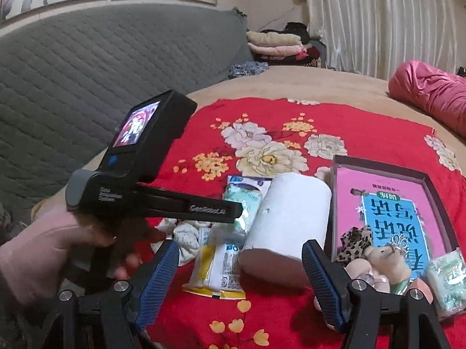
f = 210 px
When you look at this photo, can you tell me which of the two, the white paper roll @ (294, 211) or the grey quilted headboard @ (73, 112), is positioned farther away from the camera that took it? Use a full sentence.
Comparing the grey quilted headboard @ (73, 112) and the white paper roll @ (294, 211), the more distant object is the grey quilted headboard.
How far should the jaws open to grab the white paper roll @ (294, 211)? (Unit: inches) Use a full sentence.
From the image, the width of the white paper roll @ (294, 211) is estimated at 3.2in.
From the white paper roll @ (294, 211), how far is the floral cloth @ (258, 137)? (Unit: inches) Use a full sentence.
The Euclidean distance from the white paper roll @ (294, 211) to the floral cloth @ (258, 137) measures 14.0in.
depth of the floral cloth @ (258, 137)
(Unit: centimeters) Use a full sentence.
The floral cloth @ (258, 137) is at a depth of 54.6cm.
